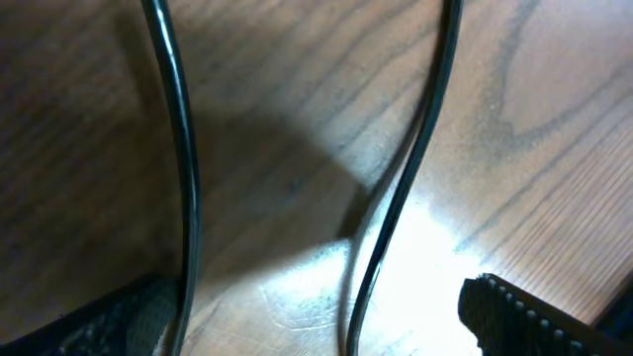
lens-to-spot at [614, 318] distance - 19.7 cm
nearer to lens (the spot at [296, 209] / the spot at [135, 28]) - The spot at [135, 28]
distance camera to the spot at [329, 275] - 11.6 cm
the spot at [367, 37] camera range - 9.9 cm
the spot at [254, 27] distance to camera - 8.6 cm
the spot at [395, 311] camera depth - 13.3 cm
Euclidean the spot at [296, 209]–the spot at [614, 318] - 22.5 cm
